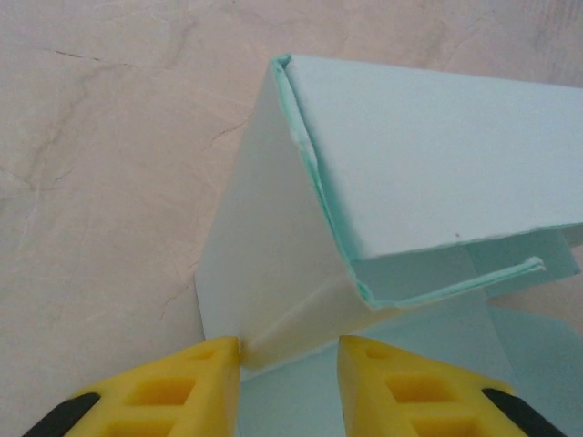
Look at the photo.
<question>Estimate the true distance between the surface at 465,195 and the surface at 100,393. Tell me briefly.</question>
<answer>Just about 7.3 cm.</answer>
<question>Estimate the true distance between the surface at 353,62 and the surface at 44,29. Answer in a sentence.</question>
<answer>They're about 16.3 cm apart.</answer>
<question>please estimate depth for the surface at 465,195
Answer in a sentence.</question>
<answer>That's 6.0 cm.</answer>
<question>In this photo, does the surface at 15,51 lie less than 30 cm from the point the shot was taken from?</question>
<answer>yes</answer>
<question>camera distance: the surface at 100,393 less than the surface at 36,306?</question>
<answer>yes</answer>
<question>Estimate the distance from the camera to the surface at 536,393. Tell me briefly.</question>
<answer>About 17.7 cm.</answer>
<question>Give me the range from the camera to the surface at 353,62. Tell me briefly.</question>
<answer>Estimated at 6.8 cm.</answer>
